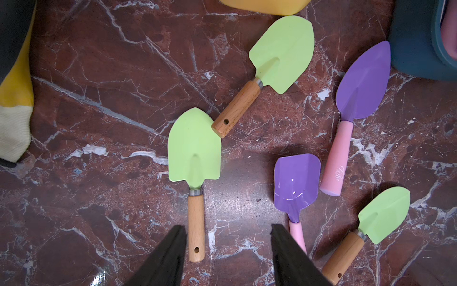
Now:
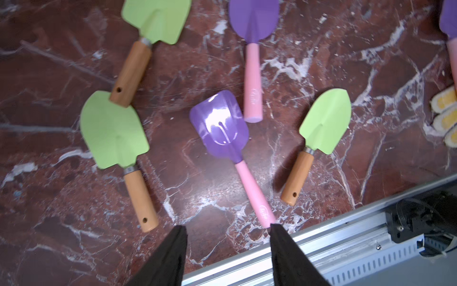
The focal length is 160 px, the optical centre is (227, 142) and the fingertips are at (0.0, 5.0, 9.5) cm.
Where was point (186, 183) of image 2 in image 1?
[237, 221]
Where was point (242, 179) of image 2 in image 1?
[293, 240]
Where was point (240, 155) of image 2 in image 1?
[298, 216]
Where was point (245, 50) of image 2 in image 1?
[340, 124]
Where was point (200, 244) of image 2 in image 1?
[226, 284]
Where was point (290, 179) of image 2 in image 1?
[335, 256]
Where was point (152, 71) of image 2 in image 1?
[250, 108]
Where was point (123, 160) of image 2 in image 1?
[192, 179]
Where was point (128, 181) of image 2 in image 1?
[192, 203]
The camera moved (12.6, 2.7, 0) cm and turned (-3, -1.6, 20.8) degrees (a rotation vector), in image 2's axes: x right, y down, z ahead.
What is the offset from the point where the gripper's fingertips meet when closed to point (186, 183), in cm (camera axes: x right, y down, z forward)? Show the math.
Match in image 1: (237, 221)
Lens distortion: small
Corrected for the turn = (237, 221) rotated by (3, 1.6, -20.8) degrees = (267, 202)
Disparity in x = 267 − 186 = 81 px
Pixels from centre = 267 − 227 = 40 px
Depth = (focal length × move right − pixels from centre × move ahead) ÷ disparity = (160 × 12.6 − 40 × 0) ÷ 81 = (2016 − 0) ÷ 81 = 2016 ÷ 81 = 24.9 cm
Right of the camera ≈ -6.4 cm
Down from the camera ≈ 6.0 cm
From the fingertips = (right, down, depth) − fingertips = (-6.4, 6.0, 24.9) − (0.0, 5.0, 9.5) = (-6.4, 1.0, 15.4) cm
Would closing now pinch that exact spot? no
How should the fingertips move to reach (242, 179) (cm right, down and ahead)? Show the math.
Match in image 1: (293, 240)
Lens distortion: small
Corrected for the turn = (293, 240) rotated by (3, 1.6, -20.8) degrees = (325, 200)
Disparity in x = 325 − 242 = 83 px
Pixels from centre = 325 − 227 = 98 px
Depth = (focal length × move right − pixels from centre × move ahead) ÷ disparity = (160 × 12.6 − 98 × 0) ÷ 83 = (2016 − 0) ÷ 83 = 2016 ÷ 83 = 24.3 cm
Right of the camera ≈ 2.3 cm
Down from the camera ≈ 5.3 cm
From the fingertips = (right, down, depth) − fingertips = (2.3, 5.3, 24.3) − (0.0, 5.0, 9.5) = (2.3, 0.3, 14.8) cm
Would closing now pinch that exact spot? no
